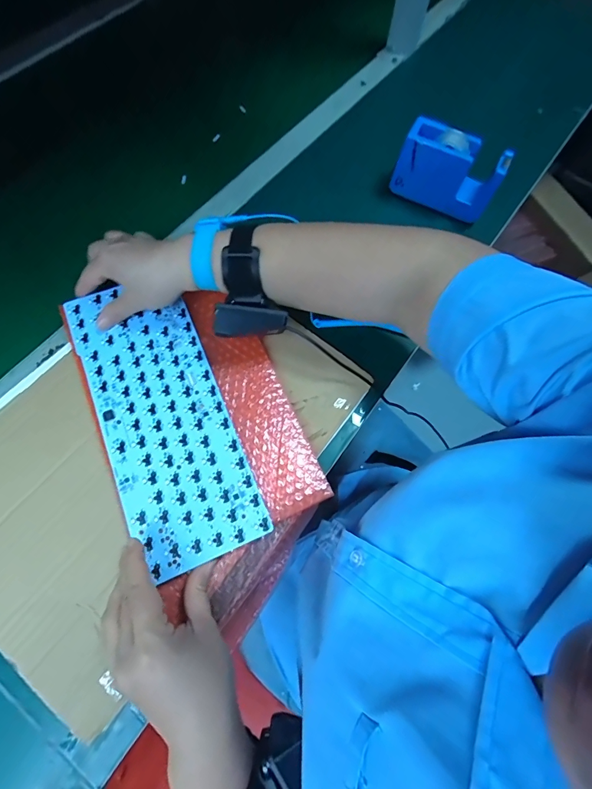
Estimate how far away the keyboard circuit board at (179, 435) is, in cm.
37.7
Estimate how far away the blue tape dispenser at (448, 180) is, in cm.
48.7
